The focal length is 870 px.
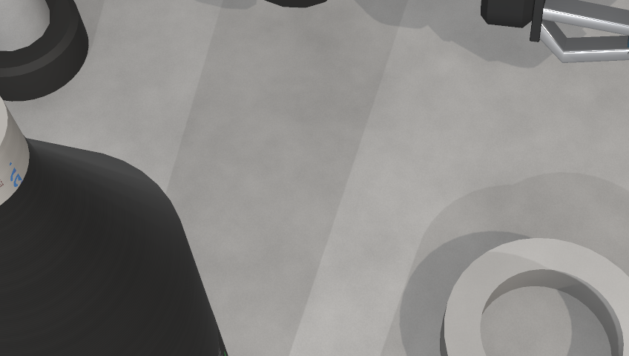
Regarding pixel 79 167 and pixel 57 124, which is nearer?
pixel 79 167

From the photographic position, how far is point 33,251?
21.9 centimetres

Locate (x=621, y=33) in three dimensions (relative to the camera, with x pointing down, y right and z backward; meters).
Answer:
(-0.085, 0.180, -0.512)

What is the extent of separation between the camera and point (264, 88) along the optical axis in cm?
58.5

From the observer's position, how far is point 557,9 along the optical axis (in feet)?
1.699

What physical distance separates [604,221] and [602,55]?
0.100m

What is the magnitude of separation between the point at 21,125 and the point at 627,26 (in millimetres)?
386

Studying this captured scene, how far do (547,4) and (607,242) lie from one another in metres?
0.147

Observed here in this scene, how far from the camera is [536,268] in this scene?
0.488m

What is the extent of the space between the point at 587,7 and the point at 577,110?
7.5cm

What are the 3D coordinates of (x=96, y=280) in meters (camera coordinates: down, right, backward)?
(0.028, -0.059, -0.234)

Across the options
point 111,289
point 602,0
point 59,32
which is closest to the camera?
point 111,289

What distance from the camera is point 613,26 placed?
511 mm

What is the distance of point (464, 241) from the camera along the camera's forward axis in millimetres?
524

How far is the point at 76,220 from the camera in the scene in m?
0.228

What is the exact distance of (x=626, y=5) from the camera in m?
0.612

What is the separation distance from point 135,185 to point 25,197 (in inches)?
2.11

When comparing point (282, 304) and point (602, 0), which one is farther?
point (602, 0)

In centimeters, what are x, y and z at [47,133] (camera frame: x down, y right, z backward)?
(-2.9, -17.6, -57.2)

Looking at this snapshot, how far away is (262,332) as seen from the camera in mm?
499

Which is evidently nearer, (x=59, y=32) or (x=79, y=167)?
(x=79, y=167)

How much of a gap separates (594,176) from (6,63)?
1.244ft

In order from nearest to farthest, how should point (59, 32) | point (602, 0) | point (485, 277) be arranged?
point (485, 277), point (59, 32), point (602, 0)
